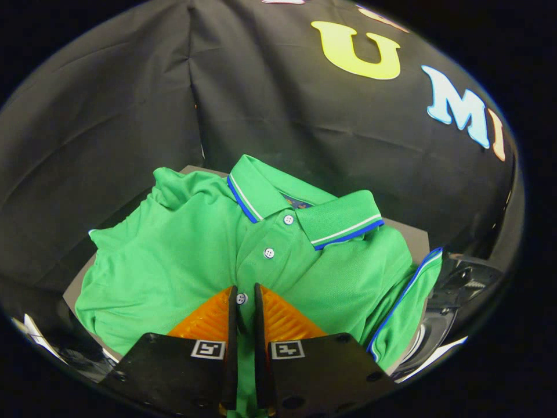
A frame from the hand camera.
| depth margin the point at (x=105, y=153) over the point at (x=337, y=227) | 21 centimeters. |
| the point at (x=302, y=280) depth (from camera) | 15 centimeters. |
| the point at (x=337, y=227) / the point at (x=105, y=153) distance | 67 centimeters. |
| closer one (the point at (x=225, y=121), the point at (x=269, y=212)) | The point at (x=269, y=212). |
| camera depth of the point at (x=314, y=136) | 66 centimeters. |
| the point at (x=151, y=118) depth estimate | 46 centimeters. |
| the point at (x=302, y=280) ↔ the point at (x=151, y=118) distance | 69 centimeters. |
